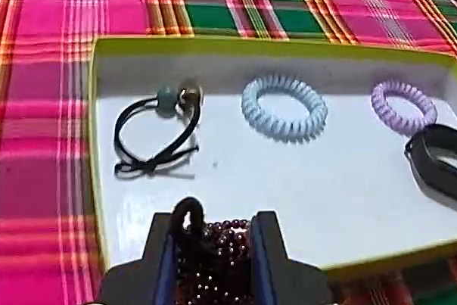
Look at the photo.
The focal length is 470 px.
Operator: Is a right pan the correct fix for the tray located at [351, 205] being off-centre?
Robot: Yes.
Operator: After spinning the image a half circle, would the tray located at [351, 205] lie left or right of centre?
Robot: Left.
Operator: Filling the blank in 'the purple coil located at [397, 88] is to the ___ of the pale blue coil located at [287, 129]', which word makes it true, left or right?
Robot: Right.
Operator: Consider two statements: the purple coil located at [397, 88] is to the right of the pale blue coil located at [287, 129], and the purple coil located at [397, 88] is to the left of the pale blue coil located at [287, 129]. Which statement fails, the first claim or the second claim?
Robot: The second claim.
